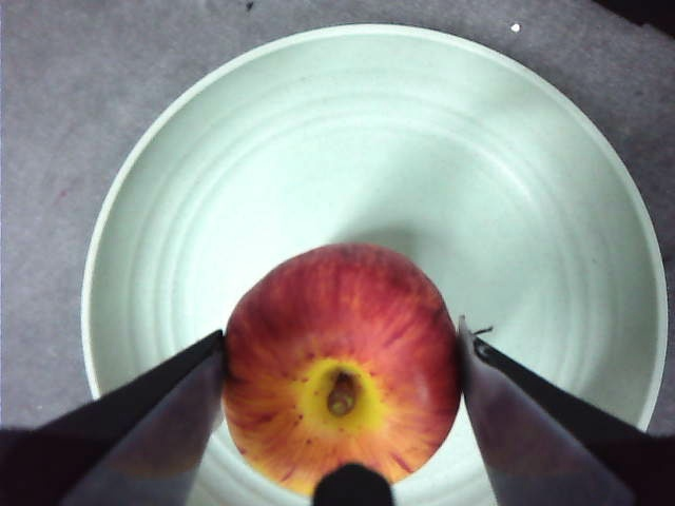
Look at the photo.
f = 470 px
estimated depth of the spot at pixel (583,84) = 18.5 centimetres.
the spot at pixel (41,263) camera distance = 20.1 centimetres.
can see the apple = Yes.
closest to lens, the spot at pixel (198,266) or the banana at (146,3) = Can't see any banana.
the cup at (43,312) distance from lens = Can't see any cup.
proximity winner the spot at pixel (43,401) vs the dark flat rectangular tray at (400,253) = Not in frame.
